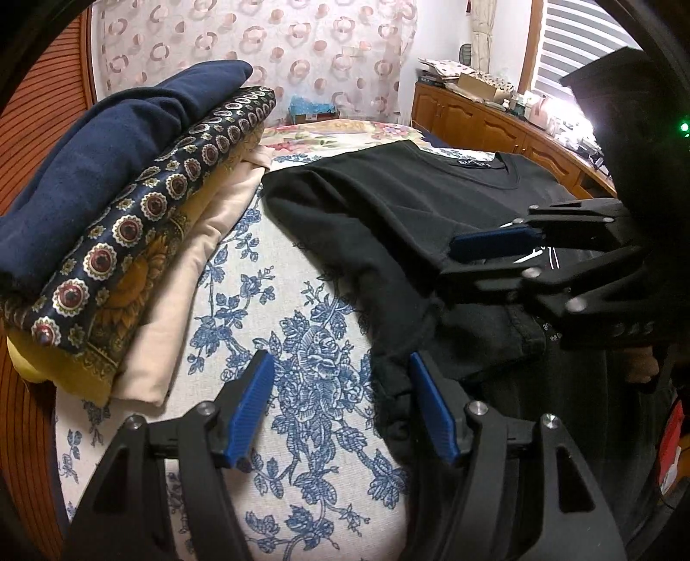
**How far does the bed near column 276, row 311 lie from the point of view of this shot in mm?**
146 mm

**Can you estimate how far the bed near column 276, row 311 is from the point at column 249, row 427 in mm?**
75 mm

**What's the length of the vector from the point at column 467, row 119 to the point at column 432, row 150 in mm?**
1603 mm

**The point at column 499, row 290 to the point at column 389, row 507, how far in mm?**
106 mm

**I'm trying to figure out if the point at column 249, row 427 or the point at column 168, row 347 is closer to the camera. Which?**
the point at column 249, row 427

